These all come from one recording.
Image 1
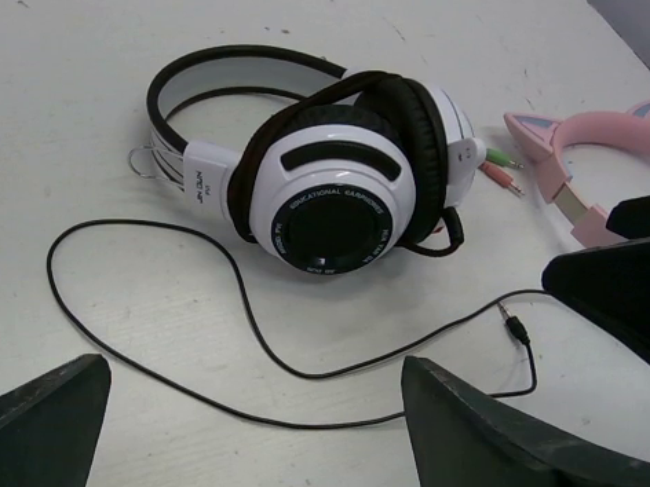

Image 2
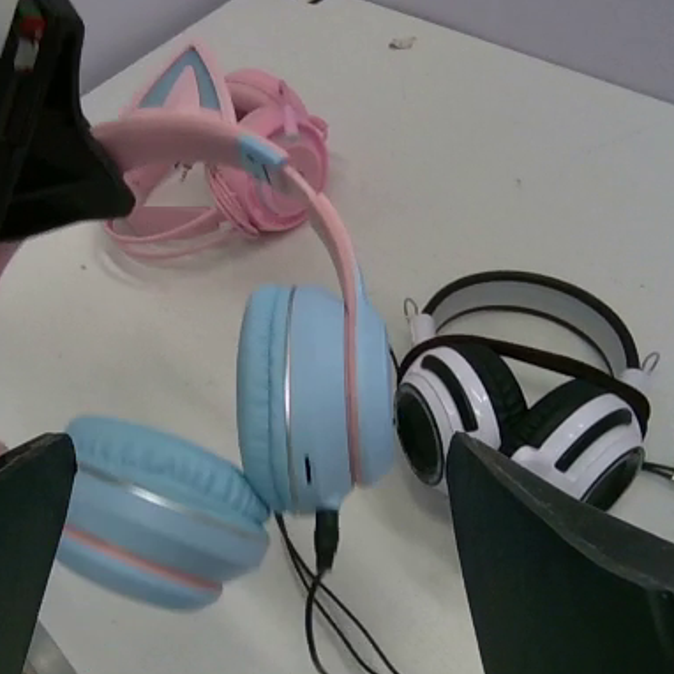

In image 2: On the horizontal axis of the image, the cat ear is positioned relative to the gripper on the left.
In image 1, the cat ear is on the right.
